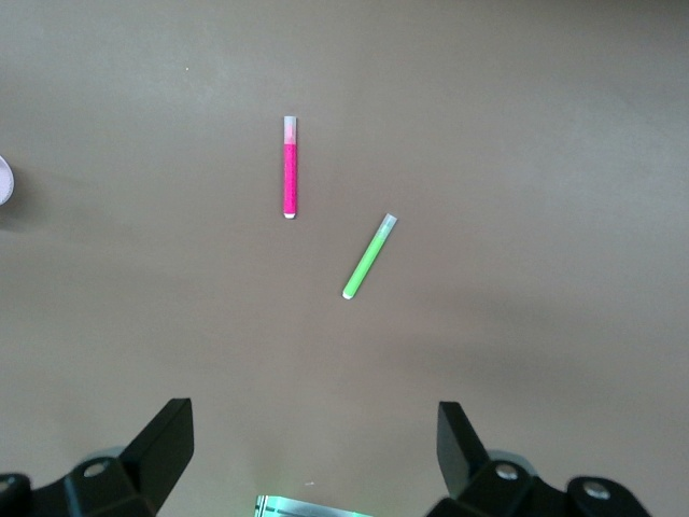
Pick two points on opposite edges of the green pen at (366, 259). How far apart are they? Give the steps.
Physical span: about 13.3 cm
Edge pixels: (345, 298), (392, 216)
Span in the image = sqrt((392 - 345)^2 + (298 - 216)^2) = 95 px
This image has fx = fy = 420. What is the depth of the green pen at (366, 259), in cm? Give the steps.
Distance = focal length * physical span / span in the image = 420 * 13.3 / 95 = 58.8 cm
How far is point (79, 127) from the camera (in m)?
0.561
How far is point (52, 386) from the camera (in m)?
0.648
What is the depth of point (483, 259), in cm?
58.1
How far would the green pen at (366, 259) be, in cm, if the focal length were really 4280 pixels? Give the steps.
Distance = focal length * physical span / span in the image = 4280 * 13.3 / 95 = 599.2 cm
